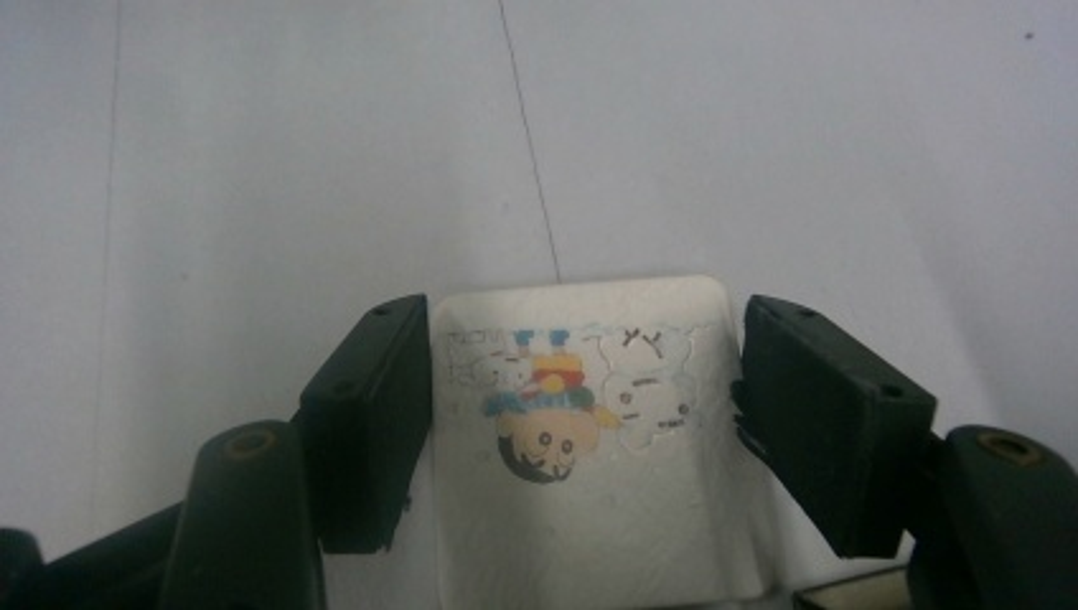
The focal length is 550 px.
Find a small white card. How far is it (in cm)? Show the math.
Location: (601, 484)
Endpoints: (436, 453), (736, 438)
Apparent size = sqrt((736 - 436)^2 + (453 - 438)^2) = 300 px
Physical size ≈ 4.7 cm
Distance from the camera = focal length * physical size / apparent size = 550 * 4.7 / 300 = 8.6 cm
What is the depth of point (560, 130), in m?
0.127
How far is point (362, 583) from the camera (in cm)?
9.9
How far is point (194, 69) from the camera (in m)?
0.129
